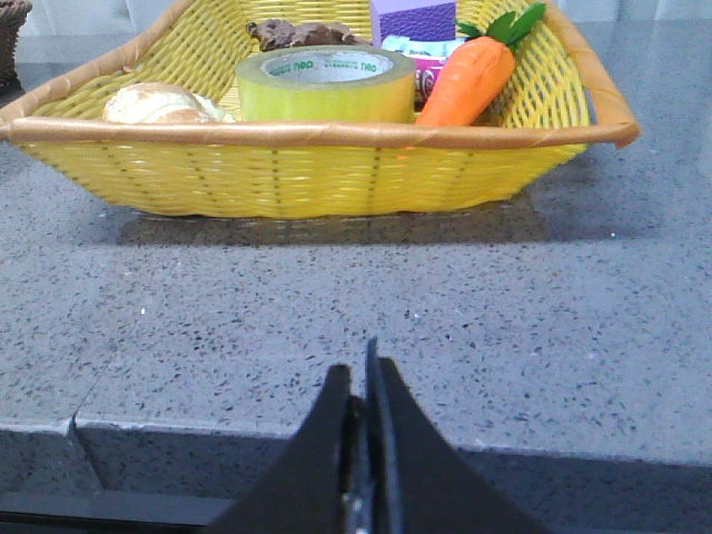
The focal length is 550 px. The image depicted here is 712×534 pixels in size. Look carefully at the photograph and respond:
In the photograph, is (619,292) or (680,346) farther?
(619,292)

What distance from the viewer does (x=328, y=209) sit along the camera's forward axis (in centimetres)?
28.1

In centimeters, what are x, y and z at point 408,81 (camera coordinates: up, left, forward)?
(10.0, -3.3, 31.9)

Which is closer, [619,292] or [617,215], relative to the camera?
[619,292]

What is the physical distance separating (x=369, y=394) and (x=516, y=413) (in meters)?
0.101

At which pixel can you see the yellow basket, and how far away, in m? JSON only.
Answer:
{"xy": [310, 177], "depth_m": 0.256}

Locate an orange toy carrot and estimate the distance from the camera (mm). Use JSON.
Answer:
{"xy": [467, 79], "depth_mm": 321}

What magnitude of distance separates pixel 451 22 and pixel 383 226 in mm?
222

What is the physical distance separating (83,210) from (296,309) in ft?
0.528

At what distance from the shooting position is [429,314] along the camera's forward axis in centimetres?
22.4

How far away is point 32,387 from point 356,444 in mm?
158

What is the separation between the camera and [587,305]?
0.734 ft

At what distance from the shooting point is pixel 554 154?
0.243m

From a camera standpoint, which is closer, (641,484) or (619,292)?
(641,484)

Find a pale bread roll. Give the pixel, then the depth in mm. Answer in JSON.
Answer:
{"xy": [161, 104], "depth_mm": 284}

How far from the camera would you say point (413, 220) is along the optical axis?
288mm

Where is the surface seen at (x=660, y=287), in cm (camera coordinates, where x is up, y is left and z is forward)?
(-1.4, -12.9, 23.1)

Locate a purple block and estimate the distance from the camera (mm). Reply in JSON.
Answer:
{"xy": [412, 19], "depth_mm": 419}

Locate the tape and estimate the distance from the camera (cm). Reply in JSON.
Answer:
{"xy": [324, 83], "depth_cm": 30.0}

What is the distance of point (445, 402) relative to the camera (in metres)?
0.186

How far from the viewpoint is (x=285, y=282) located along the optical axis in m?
0.248

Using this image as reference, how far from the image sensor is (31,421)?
187mm
